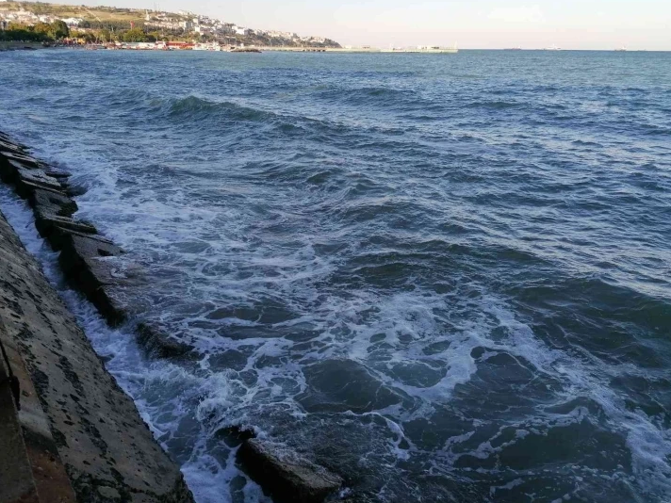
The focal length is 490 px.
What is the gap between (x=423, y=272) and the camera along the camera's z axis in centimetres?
889

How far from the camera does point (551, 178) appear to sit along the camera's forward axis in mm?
15014

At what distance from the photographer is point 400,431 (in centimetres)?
528

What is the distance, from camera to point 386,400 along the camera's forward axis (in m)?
5.75

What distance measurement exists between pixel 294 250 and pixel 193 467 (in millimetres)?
5530

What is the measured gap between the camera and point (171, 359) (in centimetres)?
611

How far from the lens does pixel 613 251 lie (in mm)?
9921

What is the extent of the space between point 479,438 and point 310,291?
3730mm

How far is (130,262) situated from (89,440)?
201 inches

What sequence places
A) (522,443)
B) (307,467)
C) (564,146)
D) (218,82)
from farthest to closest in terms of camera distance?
1. (218,82)
2. (564,146)
3. (522,443)
4. (307,467)

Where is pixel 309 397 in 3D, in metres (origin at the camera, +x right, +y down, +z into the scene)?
(-0.30, 1.70, 5.69)

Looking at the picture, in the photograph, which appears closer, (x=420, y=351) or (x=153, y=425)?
(x=153, y=425)

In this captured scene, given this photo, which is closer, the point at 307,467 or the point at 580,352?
the point at 307,467

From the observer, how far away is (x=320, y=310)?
7.59 metres

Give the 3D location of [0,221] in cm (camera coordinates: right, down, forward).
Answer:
(-563, -50, 822)

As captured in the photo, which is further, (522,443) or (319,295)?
(319,295)

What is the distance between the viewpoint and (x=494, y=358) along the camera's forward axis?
6.64 metres

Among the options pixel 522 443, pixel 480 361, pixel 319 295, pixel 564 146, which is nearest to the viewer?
pixel 522 443

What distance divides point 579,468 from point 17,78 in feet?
163

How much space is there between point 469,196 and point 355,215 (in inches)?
141

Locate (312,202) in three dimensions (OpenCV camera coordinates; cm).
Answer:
(-60, -125, 1264)

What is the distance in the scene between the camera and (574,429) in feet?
17.8

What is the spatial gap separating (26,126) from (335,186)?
1560cm
